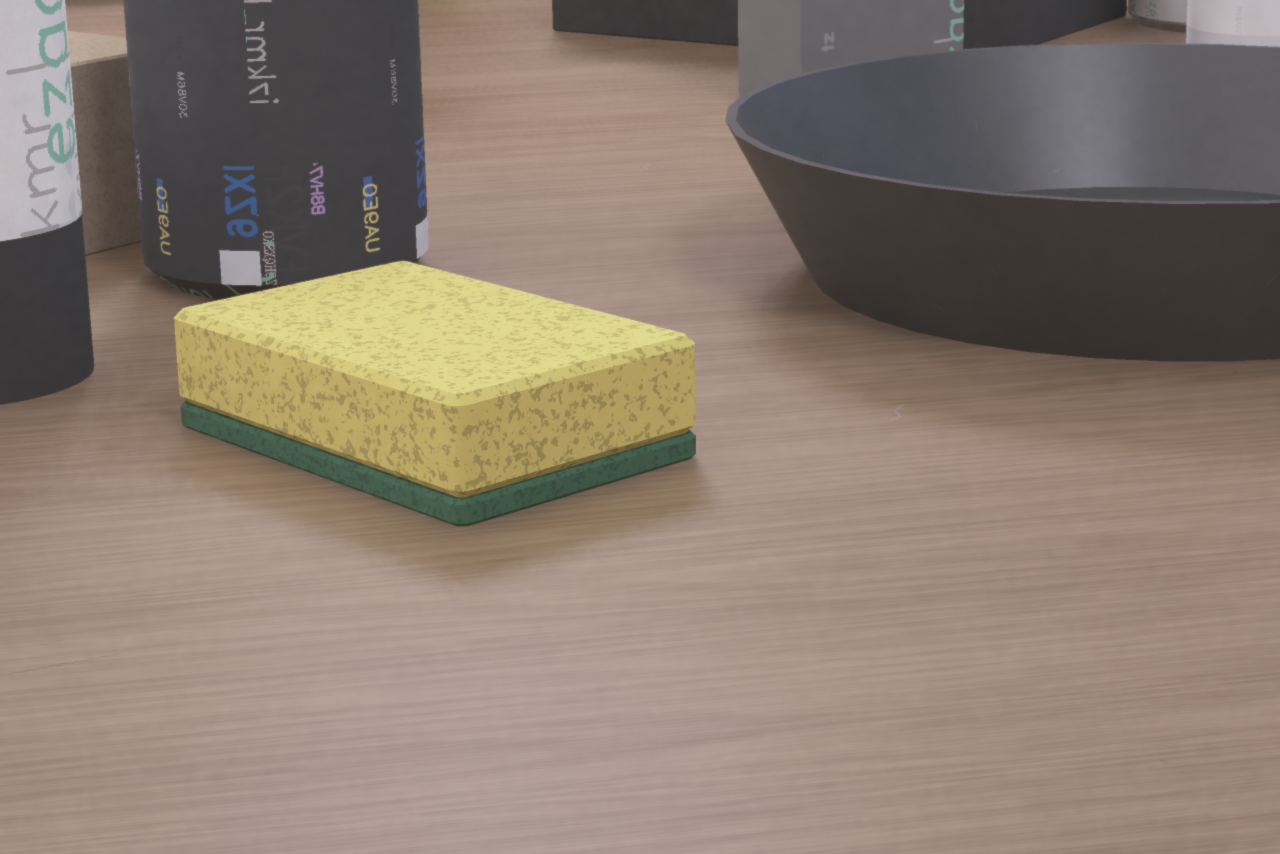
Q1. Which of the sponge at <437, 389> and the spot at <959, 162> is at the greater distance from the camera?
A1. the spot at <959, 162>

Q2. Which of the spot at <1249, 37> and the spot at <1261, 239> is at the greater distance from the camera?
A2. the spot at <1249, 37>

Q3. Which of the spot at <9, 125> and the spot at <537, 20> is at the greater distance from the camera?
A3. the spot at <537, 20>

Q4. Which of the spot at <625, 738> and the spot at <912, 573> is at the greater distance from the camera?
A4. the spot at <912, 573>

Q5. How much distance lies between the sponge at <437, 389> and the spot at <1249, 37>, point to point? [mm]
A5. 594 mm

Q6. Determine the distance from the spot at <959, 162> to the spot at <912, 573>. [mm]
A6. 334 mm

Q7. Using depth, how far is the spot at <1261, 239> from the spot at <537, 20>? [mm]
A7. 643 mm

